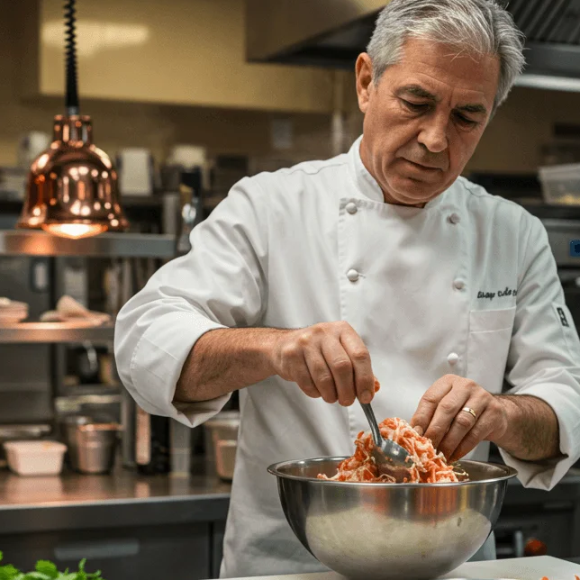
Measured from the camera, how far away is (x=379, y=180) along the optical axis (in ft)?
7.26

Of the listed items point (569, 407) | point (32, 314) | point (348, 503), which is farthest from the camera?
point (32, 314)

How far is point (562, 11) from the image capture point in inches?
140

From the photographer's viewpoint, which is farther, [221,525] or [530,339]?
[221,525]

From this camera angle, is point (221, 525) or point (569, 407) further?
point (221, 525)

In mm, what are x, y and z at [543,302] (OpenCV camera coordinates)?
(478, 23, 2265)

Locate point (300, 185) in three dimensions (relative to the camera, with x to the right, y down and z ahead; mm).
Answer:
(20, -194, 2261)

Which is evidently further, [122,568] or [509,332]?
[122,568]

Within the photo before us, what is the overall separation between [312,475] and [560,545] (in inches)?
72.6

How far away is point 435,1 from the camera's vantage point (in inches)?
78.1

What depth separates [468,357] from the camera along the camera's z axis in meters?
2.19

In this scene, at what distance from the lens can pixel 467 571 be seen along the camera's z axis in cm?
182

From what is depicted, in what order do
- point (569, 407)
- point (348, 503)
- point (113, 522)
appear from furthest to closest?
point (113, 522) → point (569, 407) → point (348, 503)

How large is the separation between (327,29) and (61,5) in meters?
3.80

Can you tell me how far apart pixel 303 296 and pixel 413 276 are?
20cm

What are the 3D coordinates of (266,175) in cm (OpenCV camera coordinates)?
(-4, -21, 227)

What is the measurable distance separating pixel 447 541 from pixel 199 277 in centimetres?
71

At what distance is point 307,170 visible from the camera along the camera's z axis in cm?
229

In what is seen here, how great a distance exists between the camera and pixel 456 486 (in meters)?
1.59

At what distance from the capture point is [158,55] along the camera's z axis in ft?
24.2

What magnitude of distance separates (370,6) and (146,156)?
379cm

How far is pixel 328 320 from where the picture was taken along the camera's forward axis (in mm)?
2175

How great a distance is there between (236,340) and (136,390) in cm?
25
